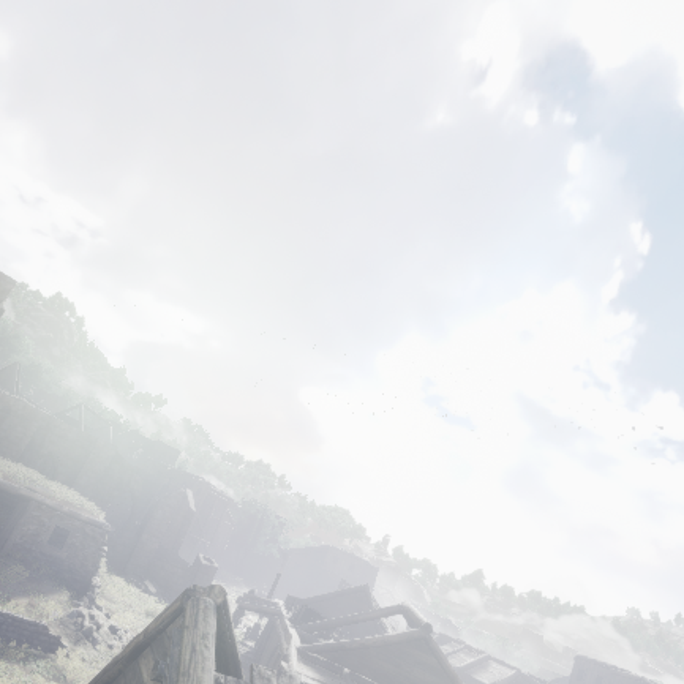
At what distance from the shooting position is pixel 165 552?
36483 millimetres

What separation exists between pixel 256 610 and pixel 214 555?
111ft

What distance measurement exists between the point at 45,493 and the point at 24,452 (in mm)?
7893

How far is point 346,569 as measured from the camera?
64558mm

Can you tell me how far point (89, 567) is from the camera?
70.1 ft

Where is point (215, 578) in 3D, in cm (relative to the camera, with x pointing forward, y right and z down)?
(5736, -1525, 2848)

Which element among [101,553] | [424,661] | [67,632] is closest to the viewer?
[67,632]

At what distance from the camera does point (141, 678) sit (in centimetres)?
688

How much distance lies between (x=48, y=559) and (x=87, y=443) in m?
10.1

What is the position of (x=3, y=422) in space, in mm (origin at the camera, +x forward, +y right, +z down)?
(27201, -19436, 4714)

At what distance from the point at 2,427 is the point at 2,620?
15.2 meters

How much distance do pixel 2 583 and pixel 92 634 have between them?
13.3 feet

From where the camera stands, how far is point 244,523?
240 ft

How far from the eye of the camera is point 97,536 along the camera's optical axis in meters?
21.9

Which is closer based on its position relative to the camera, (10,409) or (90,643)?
(90,643)

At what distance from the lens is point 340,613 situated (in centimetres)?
3171

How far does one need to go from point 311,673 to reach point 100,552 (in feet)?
37.0

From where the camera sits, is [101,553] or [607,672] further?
[607,672]

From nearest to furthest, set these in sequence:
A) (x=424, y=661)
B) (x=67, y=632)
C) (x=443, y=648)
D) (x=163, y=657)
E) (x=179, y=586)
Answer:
(x=163, y=657), (x=67, y=632), (x=424, y=661), (x=179, y=586), (x=443, y=648)

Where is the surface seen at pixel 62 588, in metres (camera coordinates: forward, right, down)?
(19.90, -11.93, 10.54)

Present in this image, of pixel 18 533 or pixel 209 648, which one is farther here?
pixel 18 533

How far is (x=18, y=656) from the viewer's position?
14.7 meters

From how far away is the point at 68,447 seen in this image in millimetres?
29014
